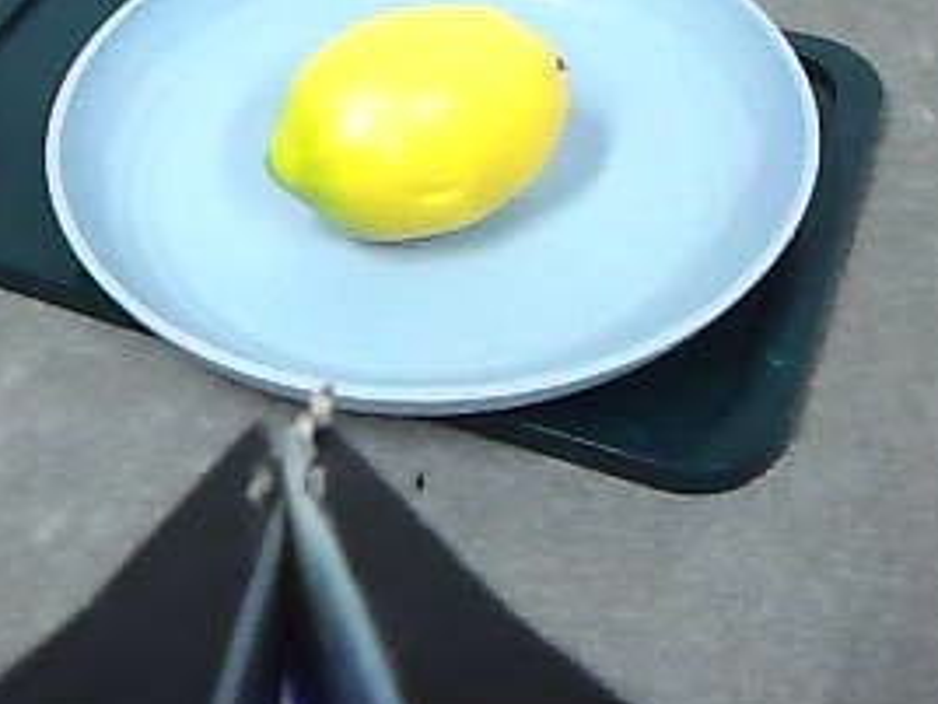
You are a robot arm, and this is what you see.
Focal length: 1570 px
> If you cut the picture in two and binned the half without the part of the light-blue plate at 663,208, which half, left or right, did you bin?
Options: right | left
left
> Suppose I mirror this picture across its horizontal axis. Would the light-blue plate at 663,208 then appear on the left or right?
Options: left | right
right
